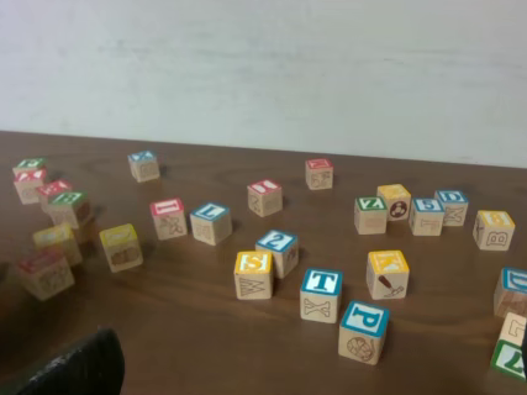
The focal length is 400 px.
> Moving the block located at (x=364, y=322) the least distance sideways to touch a side border, which border, left or right, would it touch?
right
> Which side of the photo is the green-bordered cube located at (x=369, y=205) not on, left or right?
left
> To move the block located at (x=364, y=322) farther from the middle of the picture, which way would it have to go, right or left?
right
> If a tool sits on the left side of the green-bordered cube located at (x=369, y=205) in the camera's view and pushes it sideways, will the green-bordered cube located at (x=369, y=205) move away from the gripper?
yes
